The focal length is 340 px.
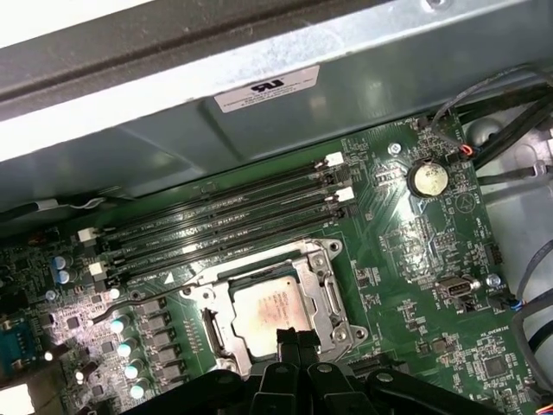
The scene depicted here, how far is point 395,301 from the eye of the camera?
0.685ft

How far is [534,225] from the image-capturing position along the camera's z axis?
22.2 centimetres

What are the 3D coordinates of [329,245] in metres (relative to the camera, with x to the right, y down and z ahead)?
(0.032, 0.020, 0.208)

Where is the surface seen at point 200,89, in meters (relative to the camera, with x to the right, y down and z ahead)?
(-0.014, -0.022, 0.061)

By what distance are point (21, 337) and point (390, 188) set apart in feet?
0.80

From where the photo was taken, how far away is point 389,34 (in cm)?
6.1

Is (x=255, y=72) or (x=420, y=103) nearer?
(x=255, y=72)

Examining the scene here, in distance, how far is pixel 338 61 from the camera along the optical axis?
9.3 centimetres

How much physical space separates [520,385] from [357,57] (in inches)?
8.97

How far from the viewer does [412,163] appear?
208 mm

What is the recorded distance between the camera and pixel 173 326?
0.21 m

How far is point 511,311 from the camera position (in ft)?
0.68

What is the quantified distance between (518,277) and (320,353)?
140 mm

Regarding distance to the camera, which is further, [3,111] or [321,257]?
[321,257]

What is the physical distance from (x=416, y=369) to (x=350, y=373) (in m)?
0.13

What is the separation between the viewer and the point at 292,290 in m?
0.20

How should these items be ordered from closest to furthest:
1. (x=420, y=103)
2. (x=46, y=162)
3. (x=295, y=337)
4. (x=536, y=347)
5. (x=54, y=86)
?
(x=54, y=86) < (x=46, y=162) < (x=295, y=337) < (x=420, y=103) < (x=536, y=347)

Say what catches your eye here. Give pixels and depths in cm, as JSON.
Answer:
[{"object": "cpu cover", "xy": [333, 298], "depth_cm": 20.2}, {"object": "motherboard", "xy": [415, 260], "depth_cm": 20.9}]
